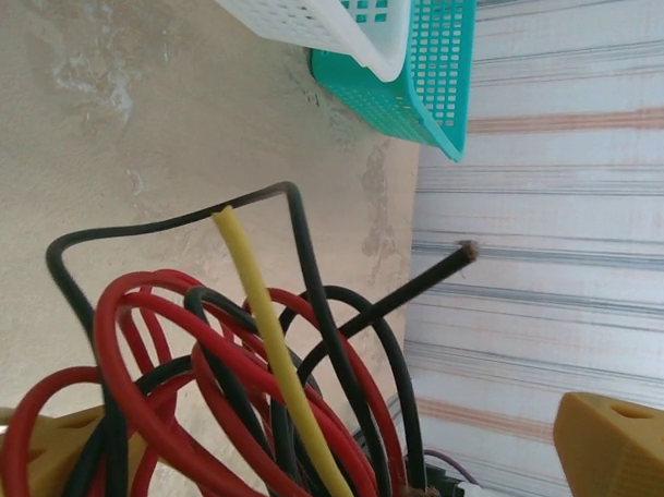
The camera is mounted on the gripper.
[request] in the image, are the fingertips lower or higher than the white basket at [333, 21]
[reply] Lower
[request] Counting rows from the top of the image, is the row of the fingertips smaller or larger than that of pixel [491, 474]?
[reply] Smaller
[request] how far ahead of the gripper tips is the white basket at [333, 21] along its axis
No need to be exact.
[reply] Approximately 17 centimetres
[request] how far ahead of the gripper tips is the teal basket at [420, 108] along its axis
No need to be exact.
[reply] Approximately 30 centimetres
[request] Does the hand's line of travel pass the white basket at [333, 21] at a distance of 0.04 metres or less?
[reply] No
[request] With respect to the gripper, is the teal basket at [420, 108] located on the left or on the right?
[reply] Right
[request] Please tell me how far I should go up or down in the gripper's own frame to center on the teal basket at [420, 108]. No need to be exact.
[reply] Up by 3 centimetres
